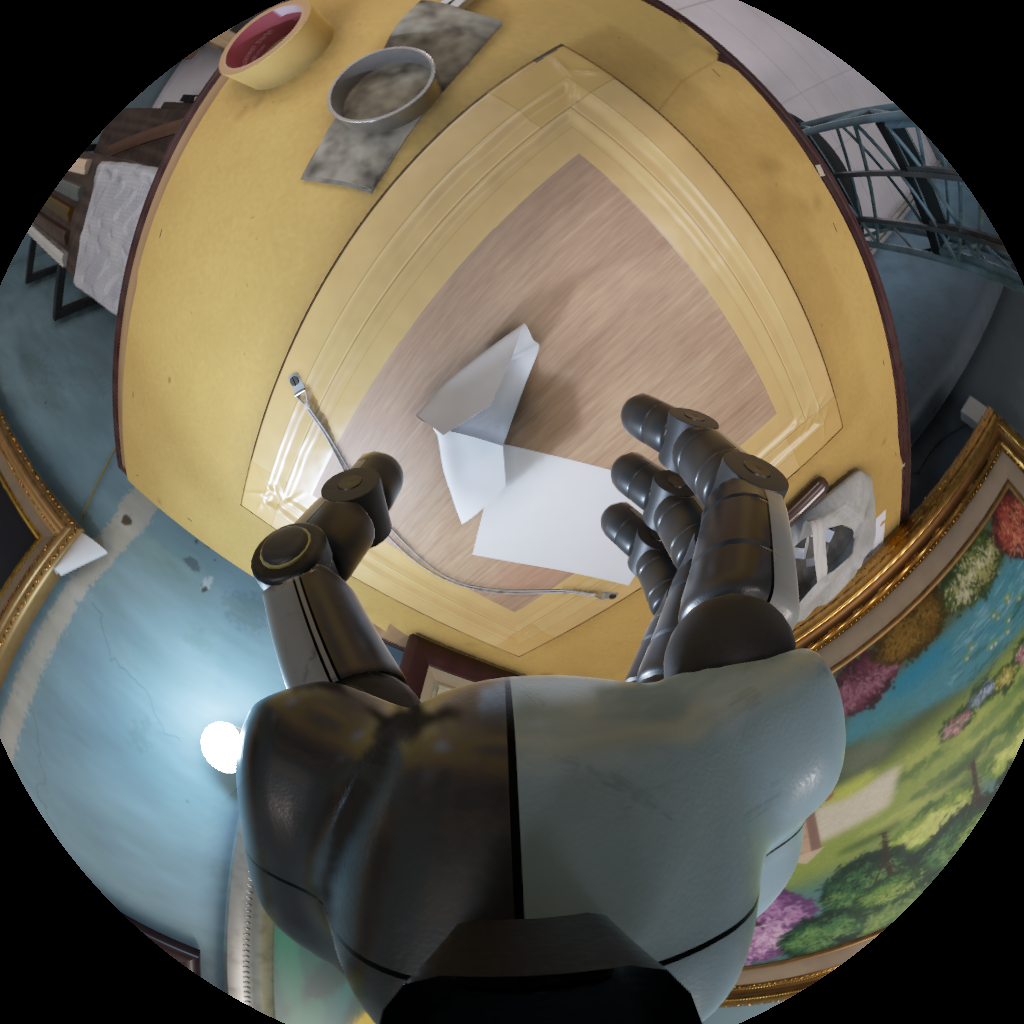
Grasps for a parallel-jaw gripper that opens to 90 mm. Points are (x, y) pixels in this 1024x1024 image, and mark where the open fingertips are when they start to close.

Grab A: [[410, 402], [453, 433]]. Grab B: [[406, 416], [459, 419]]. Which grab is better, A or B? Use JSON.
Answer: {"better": "A", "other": "finger_hits_object"}

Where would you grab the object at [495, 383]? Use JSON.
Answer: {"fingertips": [[461, 361], [499, 407]]}

